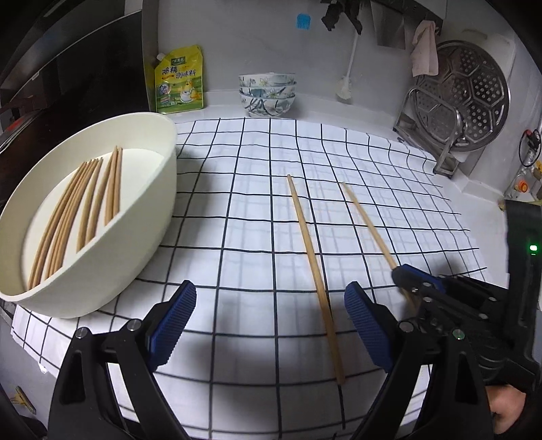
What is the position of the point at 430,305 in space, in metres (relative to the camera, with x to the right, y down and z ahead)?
(0.111, 0.054, 0.105)

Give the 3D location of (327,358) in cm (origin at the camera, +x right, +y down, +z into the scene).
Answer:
(4.4, 10.3, 13.4)

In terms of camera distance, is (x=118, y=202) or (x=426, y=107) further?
(x=426, y=107)

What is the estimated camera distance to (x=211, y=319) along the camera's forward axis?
147mm

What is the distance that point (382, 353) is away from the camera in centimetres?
6.2

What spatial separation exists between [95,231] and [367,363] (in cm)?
28.2

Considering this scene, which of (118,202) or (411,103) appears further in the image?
(411,103)

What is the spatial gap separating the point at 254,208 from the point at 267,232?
3.6 cm

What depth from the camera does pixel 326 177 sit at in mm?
283

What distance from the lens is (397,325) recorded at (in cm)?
6.9

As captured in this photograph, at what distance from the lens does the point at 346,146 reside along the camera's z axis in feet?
1.137

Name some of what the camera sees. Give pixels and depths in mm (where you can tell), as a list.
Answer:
- cream basin (146, 217): 133 mm
- white brush (346, 91): 428 mm
- yellow seasoning pouch (178, 81): 379 mm
- perforated steamer plate (464, 95)
- black grid (257, 190): 250 mm

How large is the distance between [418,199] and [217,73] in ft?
1.700

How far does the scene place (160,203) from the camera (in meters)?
0.150

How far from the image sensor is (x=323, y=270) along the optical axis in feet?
0.614

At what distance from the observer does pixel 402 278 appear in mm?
167

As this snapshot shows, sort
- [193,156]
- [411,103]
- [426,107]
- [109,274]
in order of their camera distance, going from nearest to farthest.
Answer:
[109,274]
[193,156]
[426,107]
[411,103]

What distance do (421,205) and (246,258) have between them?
0.286 m
